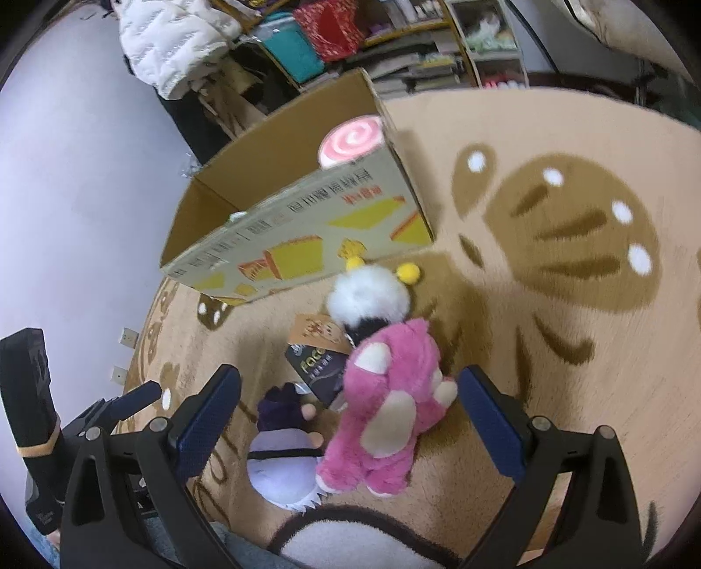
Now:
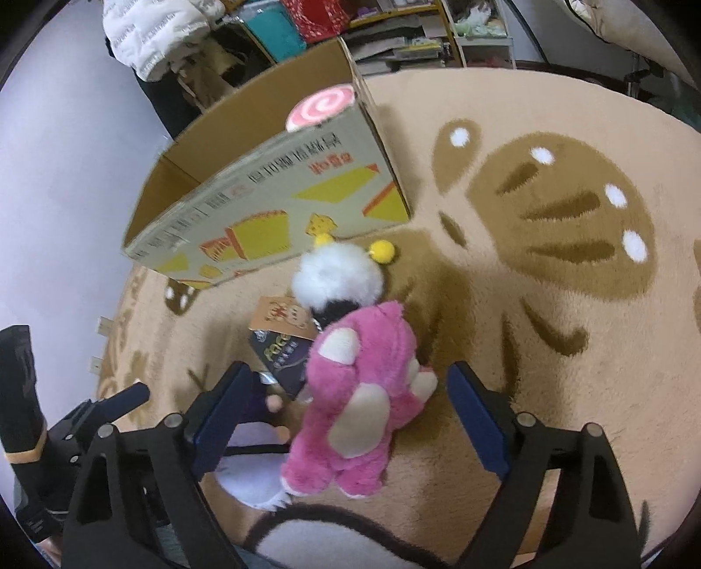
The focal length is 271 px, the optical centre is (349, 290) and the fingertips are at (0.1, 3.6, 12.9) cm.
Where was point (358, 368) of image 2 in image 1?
[390, 378]
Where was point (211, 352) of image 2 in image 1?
[245, 365]
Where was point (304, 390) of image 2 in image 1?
[337, 399]
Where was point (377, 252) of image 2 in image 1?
[404, 274]
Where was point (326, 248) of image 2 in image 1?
[358, 271]
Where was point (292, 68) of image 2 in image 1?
[318, 99]
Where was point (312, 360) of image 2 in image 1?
[349, 370]
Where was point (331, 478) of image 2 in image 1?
[361, 476]
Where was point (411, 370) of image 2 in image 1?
[435, 380]
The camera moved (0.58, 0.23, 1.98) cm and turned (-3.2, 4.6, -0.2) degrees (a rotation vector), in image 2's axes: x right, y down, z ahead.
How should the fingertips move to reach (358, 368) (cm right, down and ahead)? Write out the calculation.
Same point in image 1: (390, 378)
Lens distortion: small
Without the rotation = (390, 378) rotated by (3.2, -4.6, 0.2) degrees = (367, 361)
Parallax in x = 367 - 358 = 9 px, too small to triangulate
Estimated depth ≈ 12.4 cm
Right of the camera = (x - centre x) × depth / focal length = (358 - 349) × 12.4 / 271 = 0.4 cm
Down from the camera = (y - centre y) × depth / focal length = (368 - 290) × 12.4 / 271 = 3.6 cm
From the fingertips = (right, down, depth) - fingertips = (0.4, 3.6, 12.4) - (0.1, 3.6, 12.9) = (0.3, 0.0, -0.5) cm
Between the fingers? yes
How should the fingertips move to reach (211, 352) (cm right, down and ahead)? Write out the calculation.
Same point in image 1: (245, 365)
Lens distortion: too large to triangulate
Estimated depth ≈ 24.1 cm
Right of the camera ≈ -13.8 cm
Down from the camera ≈ 6.2 cm
From the fingertips = (right, down, depth) - fingertips = (-13.8, 6.2, 24.1) - (0.1, 3.6, 12.9) = (-13.9, 2.6, 11.2) cm
Between the fingers? no
